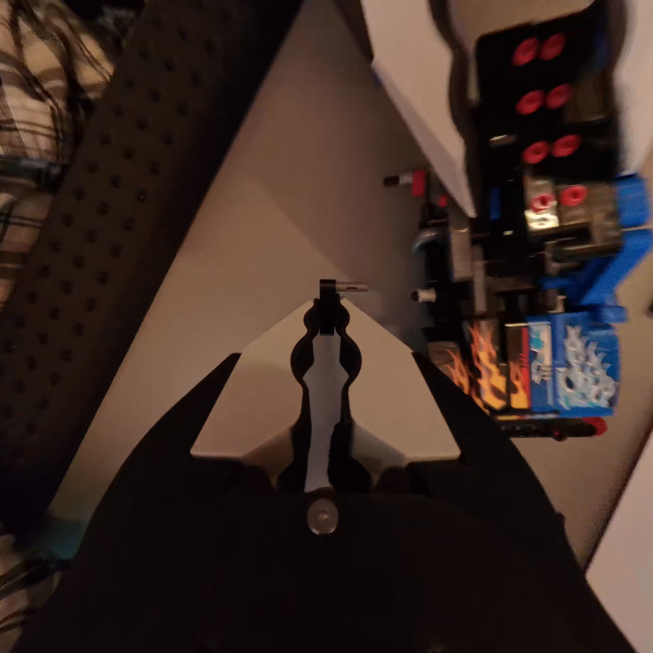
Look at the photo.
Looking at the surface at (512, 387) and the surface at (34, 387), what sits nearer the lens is the surface at (512, 387).
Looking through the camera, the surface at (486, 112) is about 97 mm away.
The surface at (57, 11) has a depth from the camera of 204 mm.
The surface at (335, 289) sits 143 mm from the camera.
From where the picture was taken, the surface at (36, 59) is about 183 mm away.
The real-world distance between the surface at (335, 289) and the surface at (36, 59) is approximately 258 mm.
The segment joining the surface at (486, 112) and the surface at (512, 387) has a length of 106 mm.
